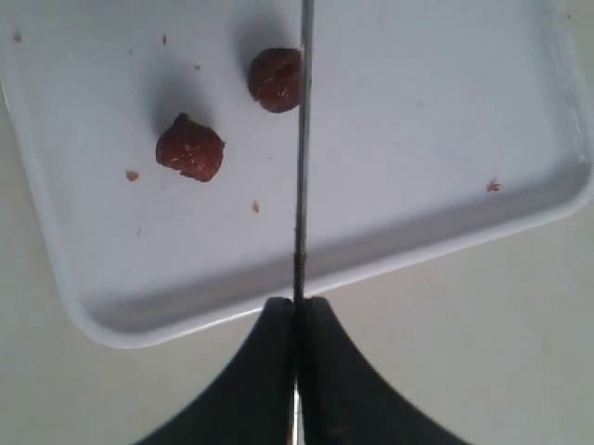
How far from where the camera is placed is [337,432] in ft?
0.21

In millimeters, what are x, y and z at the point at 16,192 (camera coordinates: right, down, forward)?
(-120, -6, 199)

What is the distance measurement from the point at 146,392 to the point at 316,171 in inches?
4.89

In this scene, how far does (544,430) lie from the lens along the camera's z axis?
22.5cm

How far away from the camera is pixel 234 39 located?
0.698 feet

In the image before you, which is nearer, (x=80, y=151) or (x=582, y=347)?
(x=80, y=151)

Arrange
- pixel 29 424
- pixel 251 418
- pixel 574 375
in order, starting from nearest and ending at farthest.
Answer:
pixel 251 418 → pixel 29 424 → pixel 574 375

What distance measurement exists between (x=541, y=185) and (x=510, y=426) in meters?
0.12

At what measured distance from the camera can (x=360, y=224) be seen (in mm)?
217

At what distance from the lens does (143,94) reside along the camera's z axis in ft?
0.68

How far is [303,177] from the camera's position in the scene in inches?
8.44

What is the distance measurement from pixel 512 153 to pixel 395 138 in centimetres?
6.0

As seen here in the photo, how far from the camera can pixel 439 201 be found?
0.22 metres

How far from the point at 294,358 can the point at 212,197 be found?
4.64 inches

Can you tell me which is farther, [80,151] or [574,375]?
[574,375]

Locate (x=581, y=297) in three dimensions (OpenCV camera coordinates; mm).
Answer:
(143, 46, 231)

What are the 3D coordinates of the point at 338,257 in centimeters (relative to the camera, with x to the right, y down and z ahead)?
(2.0, 2.4, 21.3)

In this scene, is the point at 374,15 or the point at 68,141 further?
the point at 374,15

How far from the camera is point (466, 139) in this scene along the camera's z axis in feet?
0.74

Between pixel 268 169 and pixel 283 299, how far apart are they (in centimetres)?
10.7

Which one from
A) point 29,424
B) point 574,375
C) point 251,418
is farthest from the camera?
point 574,375

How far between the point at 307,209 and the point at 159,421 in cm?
11.4

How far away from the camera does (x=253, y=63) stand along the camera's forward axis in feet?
0.66
